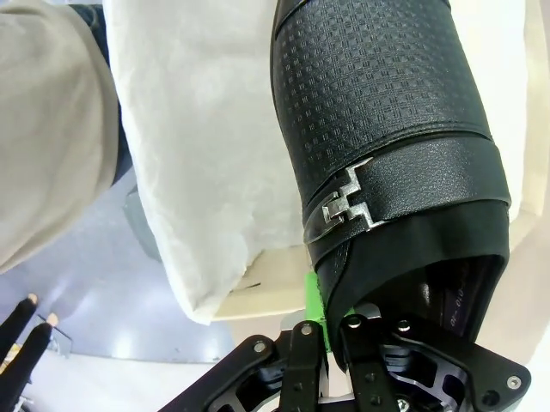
More than 8 in between the camera and the spot at [468, 240]? Yes or no? no
the depth at the spot at [248, 262]? Answer in inches. approx. 12.4 in
depth of the spot at [107, 280]
Answer in inches. approx. 60.2 in
what is distance of the spot at [97, 352] to the camera
Answer in inches. approx. 71.5 in
Depth of the spot at [218, 22] from the viewer? Answer in inches. approx. 10.5 in
Could you work out the distance between the spot at [248, 262] and the spot at [531, 190]? Answer in inches. approx. 14.0 in
Calculate the distance from the spot at [107, 280] to the spot at [277, 165]. Answer in inches. approx. 62.3 in
Estimate the distance from the camera to the spot at [277, 165]. Answer in inches. approx. 12.7 in
